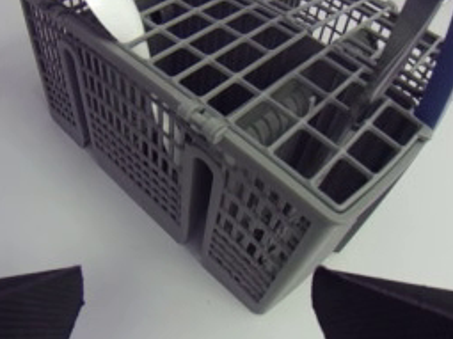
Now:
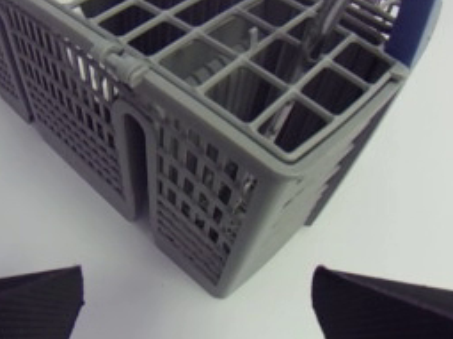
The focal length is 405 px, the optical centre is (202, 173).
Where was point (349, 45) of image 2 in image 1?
[385, 109]
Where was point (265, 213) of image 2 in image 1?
[314, 247]
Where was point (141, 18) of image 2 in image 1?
[215, 78]
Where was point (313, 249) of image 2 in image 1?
hidden
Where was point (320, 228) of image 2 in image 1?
[346, 253]
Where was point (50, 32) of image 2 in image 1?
[127, 80]
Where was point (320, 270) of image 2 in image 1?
on the gripper
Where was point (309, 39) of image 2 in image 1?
[358, 107]
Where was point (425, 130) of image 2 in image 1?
[443, 165]
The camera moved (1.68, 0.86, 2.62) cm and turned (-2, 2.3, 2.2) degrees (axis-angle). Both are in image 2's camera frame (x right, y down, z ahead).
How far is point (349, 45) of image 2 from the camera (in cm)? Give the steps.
In image 1: (385, 109)
Lens distortion: too large to triangulate
Depth by eye ≈ 11.9 cm
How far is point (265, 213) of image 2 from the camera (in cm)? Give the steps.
In image 1: (314, 247)
Lens distortion: small
Without the rotation = (314, 247) rotated by (2, -2.3, -2.2) degrees = (299, 228)
Shift in x = 299 - 265 = 34 px
Pixels from centre = 299 - 202 = 97 px
Depth = (focal length * move right - pixels from centre * move ahead) / shift = (405 * 1.68 - 97 * 2.62) / 34 = (680.4 - 254.14) / 34 = 426.26 / 34 = 12.5 cm
